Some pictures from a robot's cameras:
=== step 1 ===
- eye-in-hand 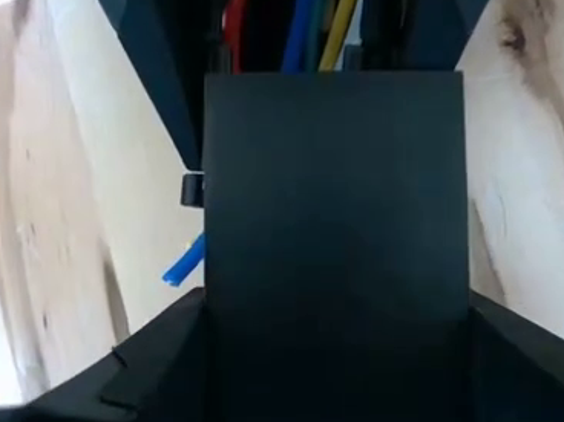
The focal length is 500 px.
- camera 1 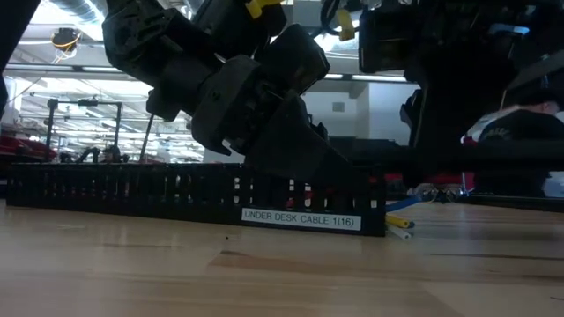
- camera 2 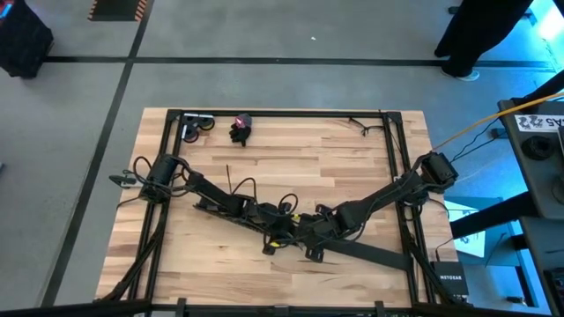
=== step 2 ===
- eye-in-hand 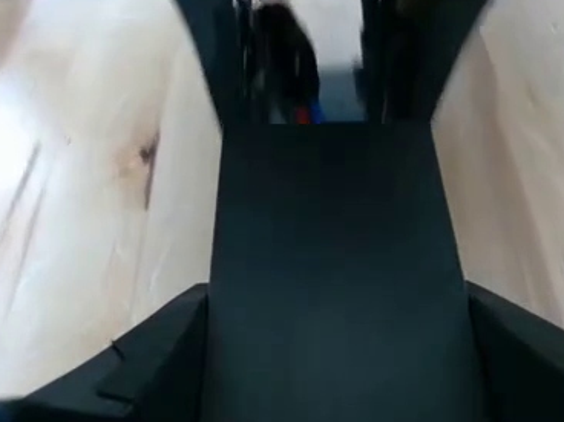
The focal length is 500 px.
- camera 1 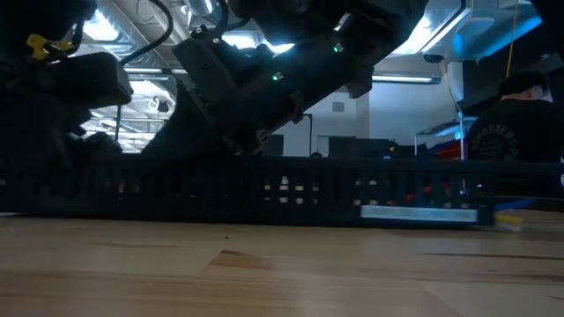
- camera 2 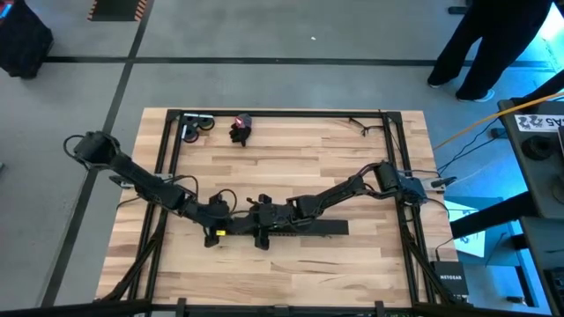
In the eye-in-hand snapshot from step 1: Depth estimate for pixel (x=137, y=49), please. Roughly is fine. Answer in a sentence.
Relative to the camera, pixel (x=137, y=49) sits at a depth of 4 inches.
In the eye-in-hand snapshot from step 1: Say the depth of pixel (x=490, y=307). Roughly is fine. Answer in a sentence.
Seen from the camera, pixel (x=490, y=307) lies at a depth of 4 inches.
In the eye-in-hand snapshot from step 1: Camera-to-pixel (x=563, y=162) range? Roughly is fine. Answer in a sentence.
The scene depth at pixel (x=563, y=162) is 6 inches.
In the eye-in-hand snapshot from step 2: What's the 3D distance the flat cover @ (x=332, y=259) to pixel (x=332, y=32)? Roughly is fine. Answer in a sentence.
The real-world distance between the flat cover @ (x=332, y=259) and pixel (x=332, y=32) is approximately 6 inches.
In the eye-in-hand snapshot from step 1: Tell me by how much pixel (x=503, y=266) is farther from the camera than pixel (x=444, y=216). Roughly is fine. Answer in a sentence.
Depth-wise, pixel (x=503, y=266) exceeds pixel (x=444, y=216) by 2 inches.
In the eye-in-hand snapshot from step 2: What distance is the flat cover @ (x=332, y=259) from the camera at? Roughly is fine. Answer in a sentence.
Looking through the camera, the flat cover @ (x=332, y=259) is about 4 inches away.
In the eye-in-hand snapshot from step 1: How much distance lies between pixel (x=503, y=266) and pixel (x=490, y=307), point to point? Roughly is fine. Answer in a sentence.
The distance from pixel (x=503, y=266) to pixel (x=490, y=307) is 2 inches.
